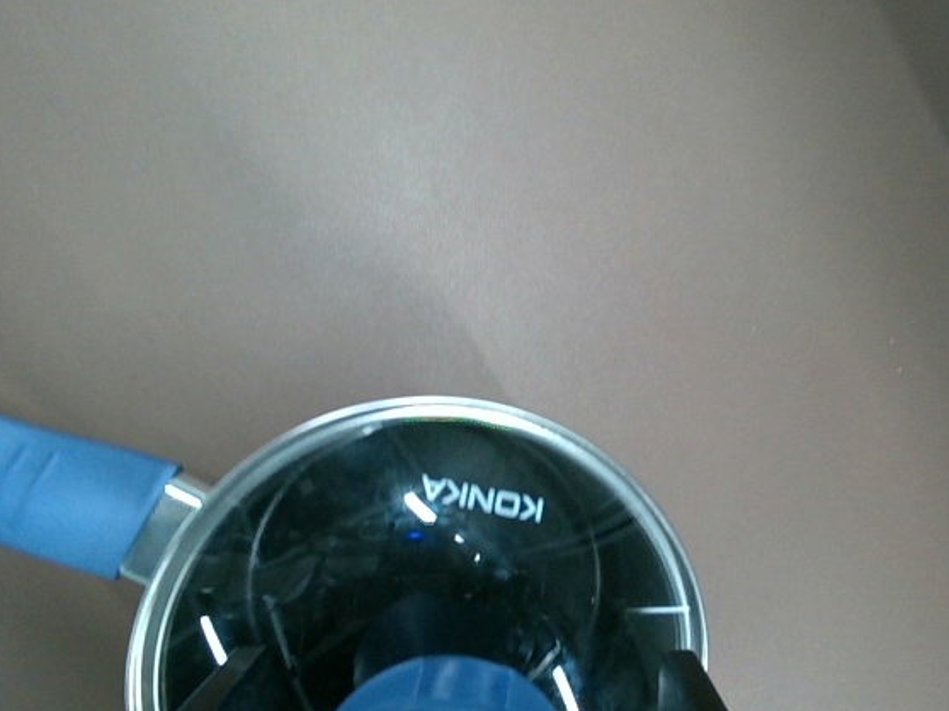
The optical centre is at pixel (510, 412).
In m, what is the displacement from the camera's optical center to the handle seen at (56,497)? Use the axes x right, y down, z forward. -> (-0.125, 0.024, 0.180)
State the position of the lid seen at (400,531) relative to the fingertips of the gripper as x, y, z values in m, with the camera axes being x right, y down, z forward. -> (-0.023, -0.026, 0.038)
